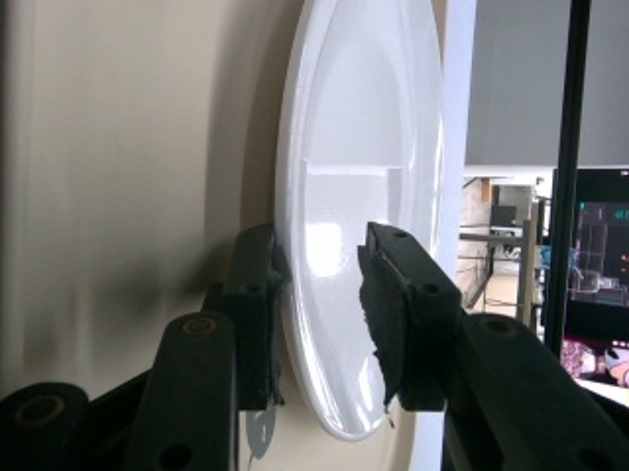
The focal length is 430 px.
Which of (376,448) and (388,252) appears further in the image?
(376,448)

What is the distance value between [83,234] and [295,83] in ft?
0.185

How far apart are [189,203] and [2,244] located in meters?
0.043

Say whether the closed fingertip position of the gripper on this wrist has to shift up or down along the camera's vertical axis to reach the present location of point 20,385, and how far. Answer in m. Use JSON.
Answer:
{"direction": "down", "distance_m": 0.019}

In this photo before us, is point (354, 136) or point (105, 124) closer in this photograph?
point (105, 124)

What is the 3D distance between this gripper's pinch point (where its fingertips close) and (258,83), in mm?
54

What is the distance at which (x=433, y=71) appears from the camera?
0.241 meters

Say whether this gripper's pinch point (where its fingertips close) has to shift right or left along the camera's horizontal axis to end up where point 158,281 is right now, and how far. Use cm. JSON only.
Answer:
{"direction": "left", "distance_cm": 3.6}

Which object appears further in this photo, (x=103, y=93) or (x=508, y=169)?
(x=508, y=169)

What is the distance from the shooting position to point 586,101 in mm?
1014

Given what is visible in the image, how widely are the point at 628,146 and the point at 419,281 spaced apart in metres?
1.172

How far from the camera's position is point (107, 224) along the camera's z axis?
81 mm

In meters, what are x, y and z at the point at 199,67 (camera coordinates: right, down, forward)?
(-0.027, -0.040, 0.100)

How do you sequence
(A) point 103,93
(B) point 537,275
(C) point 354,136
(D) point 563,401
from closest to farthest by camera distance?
(D) point 563,401, (A) point 103,93, (C) point 354,136, (B) point 537,275

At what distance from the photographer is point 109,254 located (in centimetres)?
8.2

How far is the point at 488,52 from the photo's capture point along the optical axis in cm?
111.7

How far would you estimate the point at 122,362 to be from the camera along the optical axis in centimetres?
8.7

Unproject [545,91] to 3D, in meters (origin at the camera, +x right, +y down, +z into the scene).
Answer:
(0.558, -0.351, 1.073)

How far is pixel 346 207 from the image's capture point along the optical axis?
0.590 ft

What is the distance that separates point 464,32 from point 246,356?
16.21 inches

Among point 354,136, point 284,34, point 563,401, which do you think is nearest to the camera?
point 563,401

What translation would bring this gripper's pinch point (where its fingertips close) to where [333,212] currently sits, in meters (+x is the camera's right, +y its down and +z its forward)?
(0.006, -0.015, 0.056)

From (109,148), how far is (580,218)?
1197mm

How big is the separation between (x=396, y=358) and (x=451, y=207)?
37.1 centimetres

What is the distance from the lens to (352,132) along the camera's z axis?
0.180 meters

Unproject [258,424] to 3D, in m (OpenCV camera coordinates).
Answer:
(-0.016, 0.055, 0.123)

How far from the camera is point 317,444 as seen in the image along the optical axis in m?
0.178
